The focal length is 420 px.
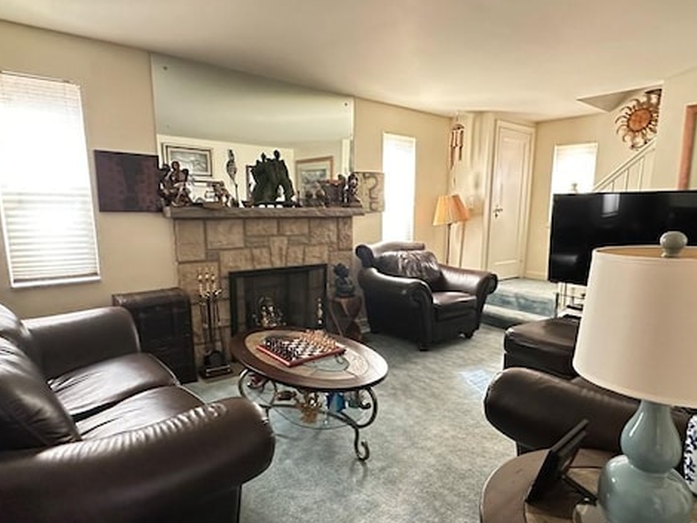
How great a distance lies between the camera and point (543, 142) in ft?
19.4

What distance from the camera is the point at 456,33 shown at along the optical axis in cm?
283

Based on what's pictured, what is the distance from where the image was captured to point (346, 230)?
14.4 ft

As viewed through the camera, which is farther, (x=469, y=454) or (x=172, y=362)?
(x=172, y=362)

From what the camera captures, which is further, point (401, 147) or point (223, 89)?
point (401, 147)

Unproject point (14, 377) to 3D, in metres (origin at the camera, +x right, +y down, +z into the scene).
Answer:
(-0.92, 0.32, 1.16)

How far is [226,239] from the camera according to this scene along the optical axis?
3.59 meters

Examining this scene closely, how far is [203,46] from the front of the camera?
3120mm

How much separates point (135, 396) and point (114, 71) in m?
2.38

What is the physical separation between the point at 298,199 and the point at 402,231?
161cm

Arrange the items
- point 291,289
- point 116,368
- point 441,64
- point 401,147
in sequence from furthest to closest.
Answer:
point 401,147 > point 291,289 > point 441,64 > point 116,368

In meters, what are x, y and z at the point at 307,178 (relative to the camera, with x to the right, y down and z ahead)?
(-0.39, -0.79, 4.14)

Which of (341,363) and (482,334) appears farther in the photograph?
(482,334)

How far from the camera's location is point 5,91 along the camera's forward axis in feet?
9.02

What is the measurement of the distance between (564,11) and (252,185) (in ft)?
8.31

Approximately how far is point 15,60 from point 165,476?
9.55 ft

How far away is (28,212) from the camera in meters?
2.86

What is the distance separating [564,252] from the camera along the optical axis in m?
3.59

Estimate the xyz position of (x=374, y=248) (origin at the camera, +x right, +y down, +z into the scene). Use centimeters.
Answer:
(28, -13, 446)

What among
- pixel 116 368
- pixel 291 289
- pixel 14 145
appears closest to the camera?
pixel 116 368

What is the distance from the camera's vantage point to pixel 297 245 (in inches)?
159

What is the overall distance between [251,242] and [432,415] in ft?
6.91

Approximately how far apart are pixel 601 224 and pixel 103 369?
12.0 feet
